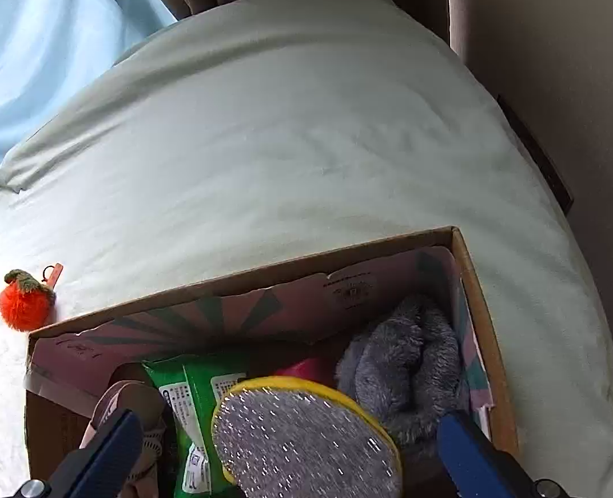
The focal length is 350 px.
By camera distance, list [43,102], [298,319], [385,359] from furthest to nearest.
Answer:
1. [43,102]
2. [298,319]
3. [385,359]

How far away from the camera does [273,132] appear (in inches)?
12.77

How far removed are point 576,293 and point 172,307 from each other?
0.861ft

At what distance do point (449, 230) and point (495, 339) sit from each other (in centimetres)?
5.2

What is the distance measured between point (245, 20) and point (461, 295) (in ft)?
1.521

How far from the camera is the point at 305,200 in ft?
0.914

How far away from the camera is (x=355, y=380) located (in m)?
0.155

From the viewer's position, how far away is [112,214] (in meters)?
0.345

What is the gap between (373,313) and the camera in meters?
0.195

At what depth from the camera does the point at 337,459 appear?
125 millimetres

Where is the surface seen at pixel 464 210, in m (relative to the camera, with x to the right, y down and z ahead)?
(0.115, -0.032, 0.239)

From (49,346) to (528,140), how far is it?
65.2cm

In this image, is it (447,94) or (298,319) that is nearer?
(298,319)

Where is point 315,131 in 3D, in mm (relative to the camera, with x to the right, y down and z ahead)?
(9, -109, 311)

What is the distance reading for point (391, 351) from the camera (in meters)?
0.153

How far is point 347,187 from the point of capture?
0.900 ft

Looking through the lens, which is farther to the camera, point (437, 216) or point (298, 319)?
point (437, 216)

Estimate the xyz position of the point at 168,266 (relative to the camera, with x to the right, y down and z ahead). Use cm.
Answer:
(-11.9, 1.2, 28.9)

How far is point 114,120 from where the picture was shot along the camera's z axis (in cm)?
42.6

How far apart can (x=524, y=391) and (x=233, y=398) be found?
17.3cm

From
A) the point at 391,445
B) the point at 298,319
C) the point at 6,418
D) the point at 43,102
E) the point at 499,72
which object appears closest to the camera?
the point at 391,445

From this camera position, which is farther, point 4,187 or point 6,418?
point 4,187

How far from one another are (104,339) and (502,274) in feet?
0.892
